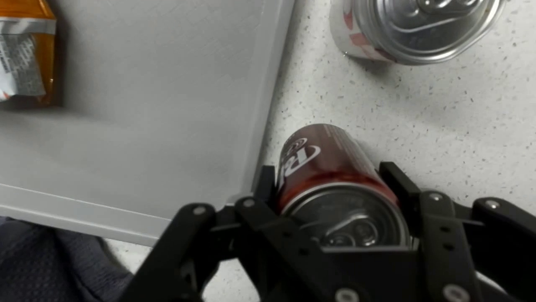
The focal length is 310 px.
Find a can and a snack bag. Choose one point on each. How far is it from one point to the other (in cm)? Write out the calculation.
Can: pixel (336, 197), depth ≈ 12.7 cm
Snack bag: pixel (27, 16), depth ≈ 19.1 cm
Gap across the image ≈ 20.6 cm
Depth gap = 19.1 − 12.7 = 6.4 cm
Total distance = √(gap across the image² + depth gap²) = √(20.6² + 6.4²) = 21.6 cm
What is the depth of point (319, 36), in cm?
22.3
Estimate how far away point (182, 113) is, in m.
0.241
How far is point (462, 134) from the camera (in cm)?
24.3
